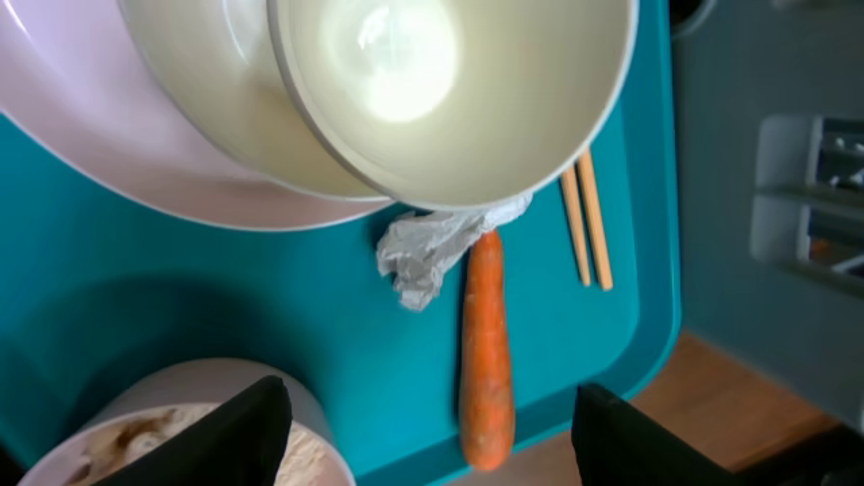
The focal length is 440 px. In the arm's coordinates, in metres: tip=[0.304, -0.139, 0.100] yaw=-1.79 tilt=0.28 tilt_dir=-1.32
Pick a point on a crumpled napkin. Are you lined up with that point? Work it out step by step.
Crumpled napkin: pixel (425, 257)
Where the gripper would land: (380, 269)
Offset right in the image ≈ 0.014 m
Offset up in the image ≈ 0.009 m
Image right, in the arm's axes = (cos(yaw), sin(yaw)) = (cos(-1.79), sin(-1.79)) = (-0.217, -0.976)
Image up, in the arm's axes = (-sin(yaw), cos(yaw)) = (0.976, -0.217)
Move = offset right × image right + offset up × image up = 0.014 × (-0.217, -0.976) + 0.009 × (0.976, -0.217) = (0.006, -0.016) m
New position = tip + move = (0.304, -0.139) + (0.006, -0.016) = (0.310, -0.155) m
Distance to move = √(0.006² + (-0.016)²) = 0.017 m
Lined up (within 0.02 m)? 0.017 < 0.02, so yes
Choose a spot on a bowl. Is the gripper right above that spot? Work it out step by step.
Bowl: pixel (446, 81)
Where the gripper would land: (380, 269)
Offset right in the image ≈ 0.029 m
Offset up in the image ≈ 0.068 m
Image right, in the arm's axes = (cos(yaw), sin(yaw)) = (cos(-1.79), sin(-1.79)) = (-0.217, -0.976)
Image up, in the arm's axes = (-sin(yaw), cos(yaw)) = (0.976, -0.217)
Move = offset right × image right + offset up × image up = 0.029 × (-0.217, -0.976) + 0.068 × (0.976, -0.217) = (0.060, -0.043) m
New position = tip + move = (0.304, -0.139) + (0.060, -0.043) = (0.364, -0.182) m
Distance to move = √(0.060² + (-0.043)²) = 0.074 m
Lined up (within 0.02 m)? 0.074 ≥ 0.02, so no
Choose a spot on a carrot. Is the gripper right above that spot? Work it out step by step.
Carrot: pixel (485, 353)
Where the gripper would land: (380, 269)
Offset right in the image ≈ 0.049 m
Offset up in the image ≈ -0.050 m
Image right, in the arm's axes = (cos(yaw), sin(yaw)) = (cos(-1.79), sin(-1.79)) = (-0.217, -0.976)
Image up, in the arm's axes = (-sin(yaw), cos(yaw)) = (0.976, -0.217)
Move = offset right × image right + offset up × image up = 0.049 × (-0.217, -0.976) + (-0.050) × (0.976, -0.217) = (-0.059, -0.037) m
New position = tip + move = (0.304, -0.139) + (-0.059, -0.037) = (0.245, -0.176) m
Distance to move = √((-0.059)² + (-0.037)²) = 0.070 m
Lined up (within 0.02 m)? 0.070 ≥ 0.02, so no
